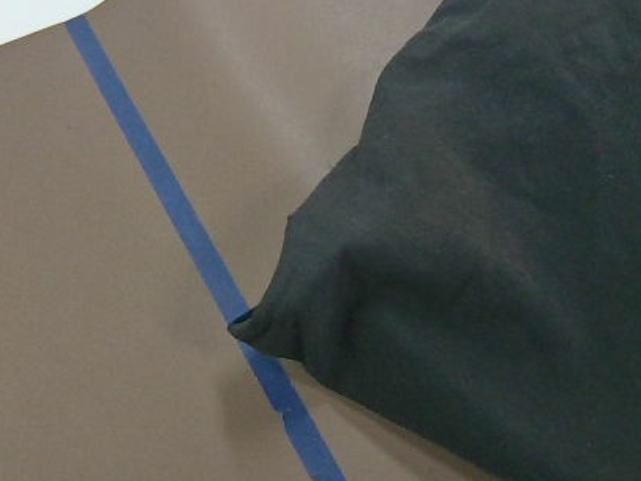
Prompt: What's the distance from my viewpoint to the spot at pixel (425, 130), in millimeters? No need to be exact.
Response: approx. 311 millimeters

Prompt: Could you work out the distance between the spot at pixel (602, 74) and the spot at pixel (153, 226), in millimeters? No need to be exact.
Response: approx. 207 millimeters

Prompt: In this photo, does the spot at pixel (387, 153) lie less than 170 millimeters from the point the shot was taken from? Return a boolean.
Response: false

